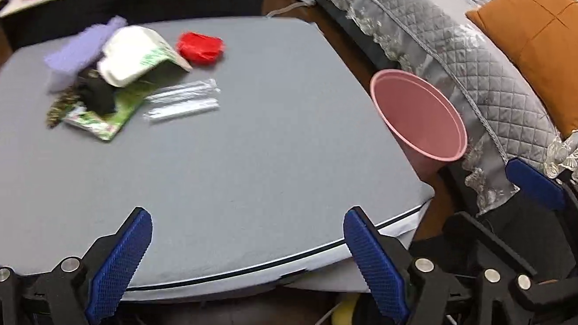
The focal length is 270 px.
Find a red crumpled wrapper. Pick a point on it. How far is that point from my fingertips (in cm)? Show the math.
Where the fingertips would meet: at (248, 206), depth ~ 13.1 cm
Red crumpled wrapper: at (201, 48), depth ~ 40.1 cm
Ahead = object depth - fingertip depth = 40.1 - 13.1 = 27.0 cm
Right of the fingertips ~ -7.4 cm
Down from the fingertips ~ -17.2 cm
Distance = sqrt(ahead**2 + right**2 + down**2) = sqrt(27.0**2 + (-7.4)**2 + (-17.2)**2) = 32.9 cm
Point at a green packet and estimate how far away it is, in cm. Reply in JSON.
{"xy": [109, 120], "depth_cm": 30.8}
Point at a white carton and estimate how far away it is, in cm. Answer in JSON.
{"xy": [130, 57], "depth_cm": 31.4}
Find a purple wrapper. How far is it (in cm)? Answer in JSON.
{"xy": [78, 55], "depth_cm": 32.7}
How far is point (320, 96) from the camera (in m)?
0.396
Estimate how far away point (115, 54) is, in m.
0.313
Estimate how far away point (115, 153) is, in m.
0.294
